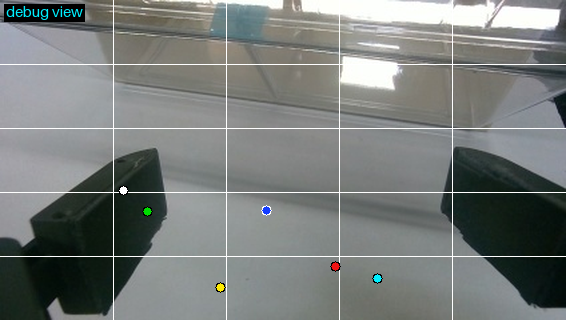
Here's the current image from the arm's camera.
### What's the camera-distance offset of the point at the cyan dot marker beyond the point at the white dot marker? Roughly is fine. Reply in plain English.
Seen from the camera, the point at the cyan dot marker lies further off than the point at the white dot marker by about 7 centimetres.

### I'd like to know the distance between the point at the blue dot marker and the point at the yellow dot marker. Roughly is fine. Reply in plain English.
distance from the point at the blue dot marker to the point at the yellow dot marker is roughly 4 centimetres

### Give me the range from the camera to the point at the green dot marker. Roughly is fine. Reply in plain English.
The distance from the camera to the point at the green dot marker comes out to 8 centimetres.

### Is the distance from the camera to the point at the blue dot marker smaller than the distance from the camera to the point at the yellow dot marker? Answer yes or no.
No

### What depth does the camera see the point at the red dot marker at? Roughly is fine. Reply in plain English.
In this image, the depth of the point at the red dot marker is roughly 14 centimetres.

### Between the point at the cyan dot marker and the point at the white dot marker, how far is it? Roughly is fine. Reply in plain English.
The point at the white dot marker and the point at the cyan dot marker are 12 centimetres apart.

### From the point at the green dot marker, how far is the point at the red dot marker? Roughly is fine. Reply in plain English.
The straight-line distance between the point at the green dot marker and the point at the red dot marker is 9 centimetres.

